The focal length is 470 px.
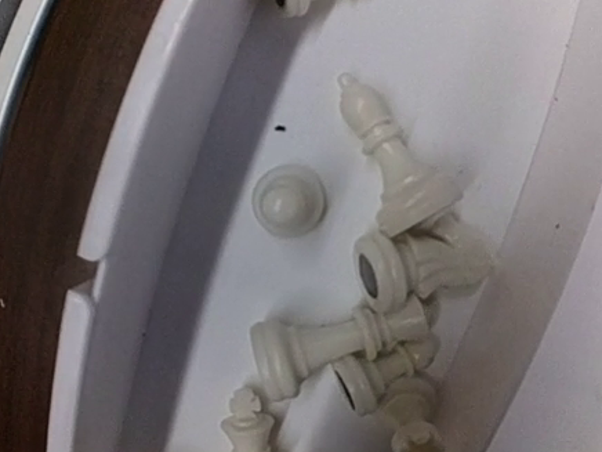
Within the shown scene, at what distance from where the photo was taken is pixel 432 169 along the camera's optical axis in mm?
97

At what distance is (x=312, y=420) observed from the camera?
0.12 meters

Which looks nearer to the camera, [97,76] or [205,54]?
[205,54]

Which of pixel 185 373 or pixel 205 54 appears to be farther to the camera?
pixel 185 373

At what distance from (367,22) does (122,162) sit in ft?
0.22

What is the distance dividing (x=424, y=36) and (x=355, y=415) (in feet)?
0.32

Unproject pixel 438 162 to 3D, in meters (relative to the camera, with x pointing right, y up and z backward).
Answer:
(0.032, 0.015, -0.107)

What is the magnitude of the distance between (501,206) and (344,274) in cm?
4.2

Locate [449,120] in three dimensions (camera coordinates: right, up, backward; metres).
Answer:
(0.035, 0.025, -0.106)

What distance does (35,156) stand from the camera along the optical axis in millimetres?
111

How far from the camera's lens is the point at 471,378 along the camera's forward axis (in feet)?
0.34

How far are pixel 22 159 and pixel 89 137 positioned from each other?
0.02 metres

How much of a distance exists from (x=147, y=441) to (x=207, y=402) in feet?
0.08

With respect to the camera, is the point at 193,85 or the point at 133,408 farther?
the point at 133,408

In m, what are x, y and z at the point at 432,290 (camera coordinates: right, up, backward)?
(0.032, -0.016, -0.111)

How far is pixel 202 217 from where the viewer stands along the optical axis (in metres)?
0.11

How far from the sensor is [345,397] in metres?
0.11

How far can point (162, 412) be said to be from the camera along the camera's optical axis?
0.377ft

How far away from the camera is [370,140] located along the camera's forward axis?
102 millimetres

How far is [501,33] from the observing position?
0.338 feet

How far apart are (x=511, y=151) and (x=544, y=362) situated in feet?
0.19
